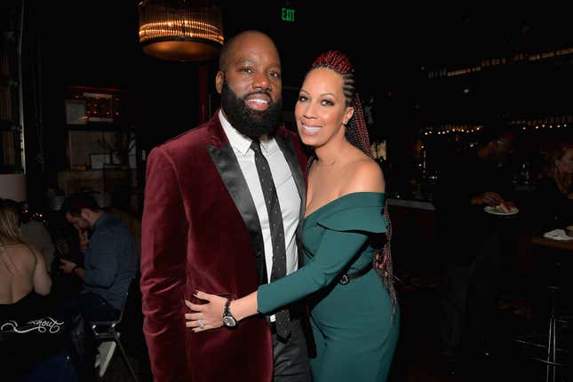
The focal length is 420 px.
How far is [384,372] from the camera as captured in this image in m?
1.61

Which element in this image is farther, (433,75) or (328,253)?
(433,75)

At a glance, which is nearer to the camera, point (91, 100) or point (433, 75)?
point (433, 75)

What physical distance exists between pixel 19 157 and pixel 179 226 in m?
3.29

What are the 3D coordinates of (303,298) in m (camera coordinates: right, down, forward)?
(0.06, 0.38, 1.49)

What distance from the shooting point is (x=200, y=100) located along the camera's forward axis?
18.7 ft

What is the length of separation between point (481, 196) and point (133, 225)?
4.02 meters

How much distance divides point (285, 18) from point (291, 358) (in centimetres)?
486

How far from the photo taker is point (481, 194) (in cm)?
313

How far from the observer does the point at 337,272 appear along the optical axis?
55.8 inches

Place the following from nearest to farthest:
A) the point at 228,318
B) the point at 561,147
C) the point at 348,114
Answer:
the point at 228,318 < the point at 348,114 < the point at 561,147

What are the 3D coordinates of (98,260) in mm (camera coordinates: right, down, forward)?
(-1411, 522, 3143)

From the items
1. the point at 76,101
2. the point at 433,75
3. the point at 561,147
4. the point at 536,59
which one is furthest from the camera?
the point at 76,101

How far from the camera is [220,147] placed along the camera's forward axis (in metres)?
1.40

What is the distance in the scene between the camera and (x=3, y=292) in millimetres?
2617

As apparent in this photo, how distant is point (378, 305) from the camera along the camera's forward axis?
159 centimetres

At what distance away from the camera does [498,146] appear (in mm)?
3041

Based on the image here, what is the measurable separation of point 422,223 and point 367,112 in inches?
90.4

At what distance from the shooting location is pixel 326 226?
1451 mm

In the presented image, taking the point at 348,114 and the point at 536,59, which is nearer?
the point at 348,114

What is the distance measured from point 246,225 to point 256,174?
207 mm

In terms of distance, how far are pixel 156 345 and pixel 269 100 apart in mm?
891

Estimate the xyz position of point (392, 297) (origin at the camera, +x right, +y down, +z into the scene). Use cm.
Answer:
(42, 43, 168)
